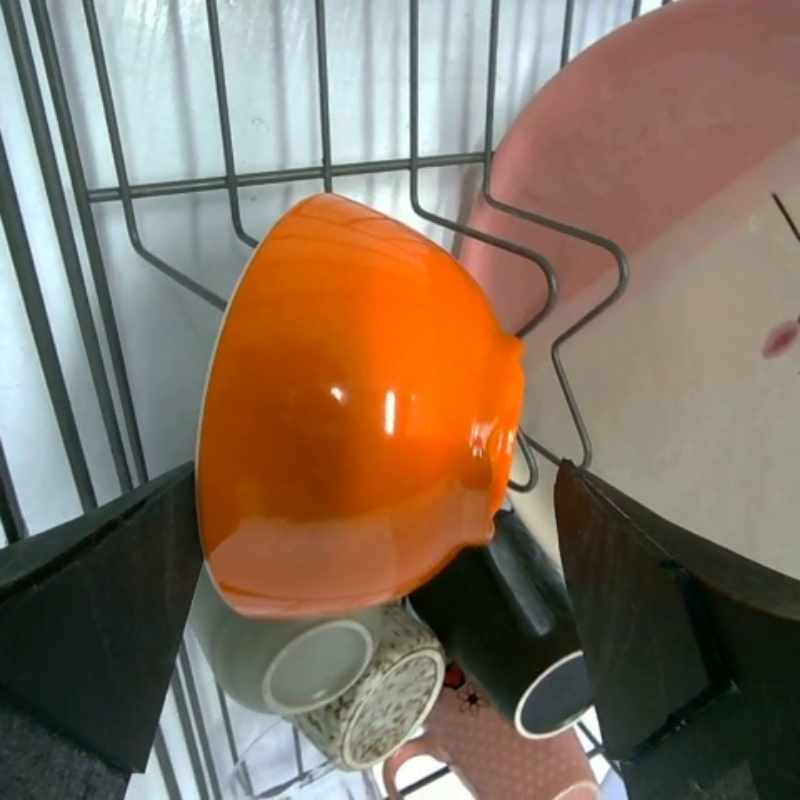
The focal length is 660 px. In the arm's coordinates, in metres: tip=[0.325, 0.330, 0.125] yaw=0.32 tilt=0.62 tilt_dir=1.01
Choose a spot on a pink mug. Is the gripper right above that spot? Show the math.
Pink mug: pixel (500, 765)
Spot straight below the gripper: (382, 478)
Gap right in the image ≈ 0.069 m
Gap up in the image ≈ -0.199 m
Image right, in the arm's axes = (cos(yaw), sin(yaw)) = (cos(0.32), sin(0.32)) = (0.949, 0.315)
Image up, in the arm's axes = (-sin(yaw), cos(yaw)) = (-0.315, 0.949)
Move = gap right × image right + gap up × image up = 0.069 × (0.949, 0.315) + (-0.199) × (-0.315, 0.949) = (0.128, -0.167) m
Target = tip + move = (0.325, 0.330) + (0.128, -0.167) = (0.453, 0.163) m
Distance to move = √(0.128² + (-0.167)²) = 0.210 m
Lined up (within 0.02 m)? 0.210 ≥ 0.02, so no
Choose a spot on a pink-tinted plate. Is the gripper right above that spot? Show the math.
Pink-tinted plate: pixel (730, 137)
Spot straight below the gripper: (382, 478)
Gap right in the image ≈ 0.107 m
Gap up in the image ≈ 0.066 m
Image right, in the arm's axes = (cos(yaw), sin(yaw)) = (cos(0.32), sin(0.32)) = (0.949, 0.315)
Image up, in the arm's axes = (-sin(yaw), cos(yaw)) = (-0.315, 0.949)
Move = gap right × image right + gap up × image up = 0.107 × (0.949, 0.315) + 0.066 × (-0.315, 0.949) = (0.081, 0.096) m
Target = tip + move = (0.325, 0.330) + (0.081, 0.096) = (0.406, 0.426) m
Distance to move = √(0.081² + 0.096²) = 0.126 m
Lined up (within 0.02 m)? 0.126 ≥ 0.02, so no
